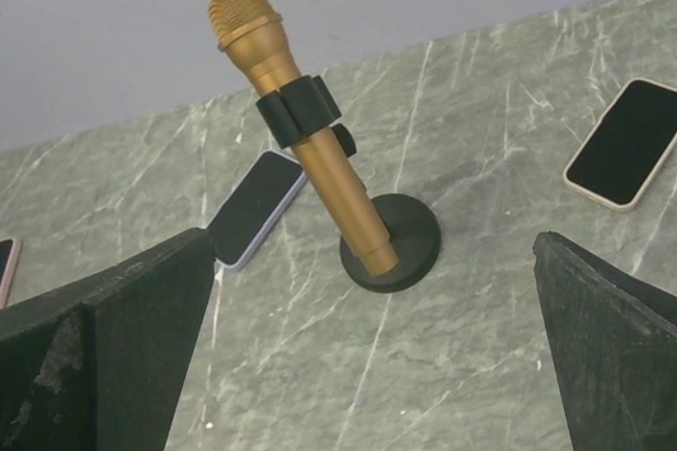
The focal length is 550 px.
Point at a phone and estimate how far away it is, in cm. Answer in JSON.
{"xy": [616, 163], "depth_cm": 55.1}
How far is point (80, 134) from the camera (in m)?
0.858
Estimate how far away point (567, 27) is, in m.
0.672
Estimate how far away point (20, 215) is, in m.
0.803
